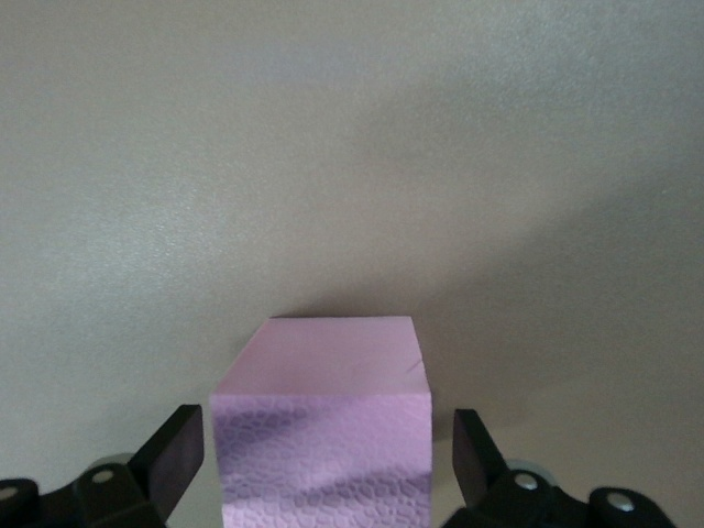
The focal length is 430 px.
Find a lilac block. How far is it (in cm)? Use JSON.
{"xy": [321, 404], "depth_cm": 11.1}
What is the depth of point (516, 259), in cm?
16.2
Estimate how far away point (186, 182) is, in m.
0.16
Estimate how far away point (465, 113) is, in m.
0.15
